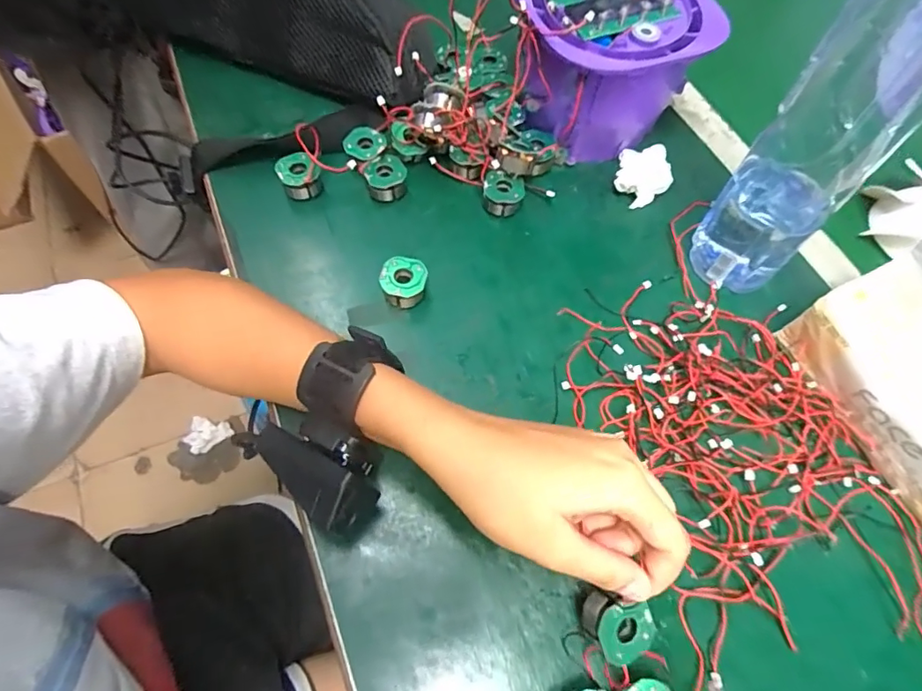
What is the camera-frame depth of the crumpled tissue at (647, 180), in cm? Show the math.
Opposite edges: (644, 148), (644, 207)
Physical size across the line of sight ≈ 4.7 cm
Size in the image = 207 - 148 = 59 px
Focal length ≈ 510 px
Depth = focal length * physical size / size in the image = 510 * 4.7 / 59 = 40.6 cm
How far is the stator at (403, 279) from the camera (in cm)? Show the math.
Opposite edges: (402, 256), (402, 309)
Physical size across the line of sight ≈ 3.7 cm
Size in the image = 309 - 256 = 53 px
Depth = focal length * physical size / size in the image = 510 * 3.7 / 53 = 35.6 cm
